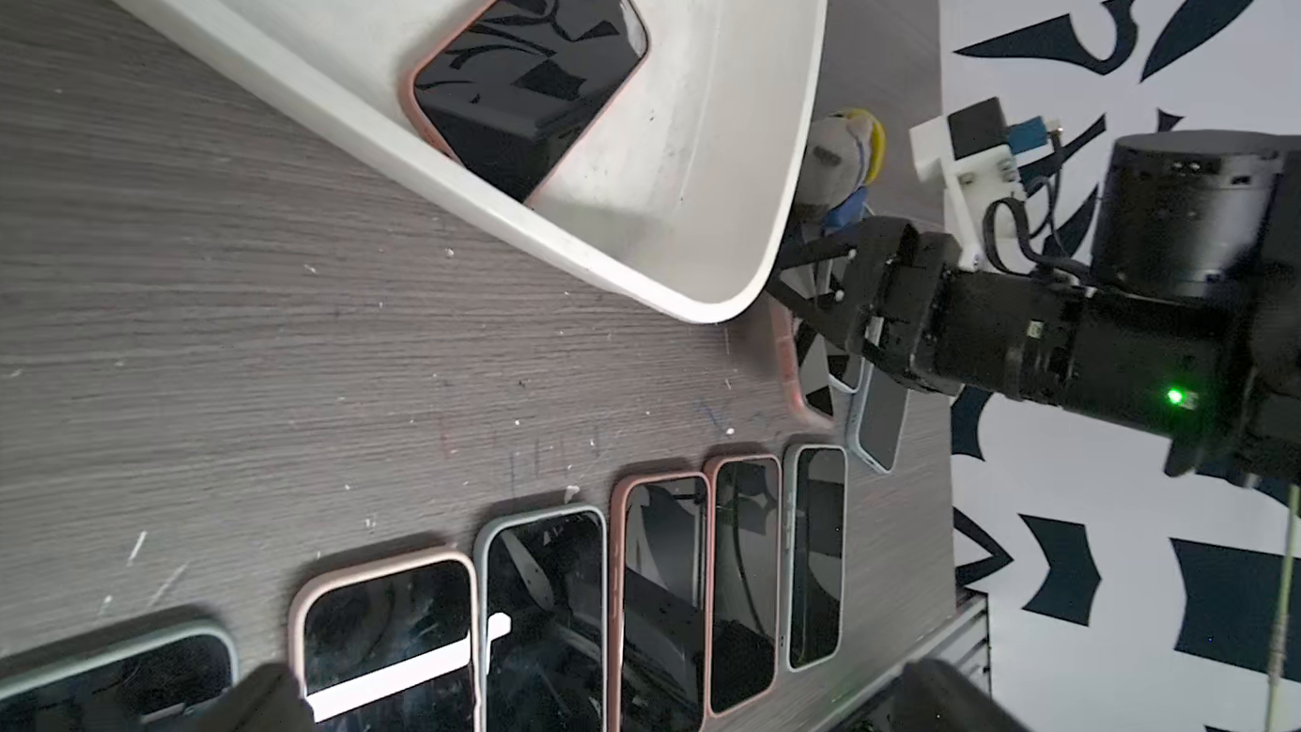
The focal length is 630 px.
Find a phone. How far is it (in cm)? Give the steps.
Location: (507, 92)
Edge pixels: (478, 9), (599, 116)
Size in pixels = √((599 - 478)² + (116 - 9)²) = 162 px
Physical size ≈ 7.7 cm
Depth = focal length × physical size / size in pixels = 630 × 7.7 / 162 = 29.9 cm
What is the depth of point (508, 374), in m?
0.304
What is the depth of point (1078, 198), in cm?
63.2
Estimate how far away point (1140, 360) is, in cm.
26.0
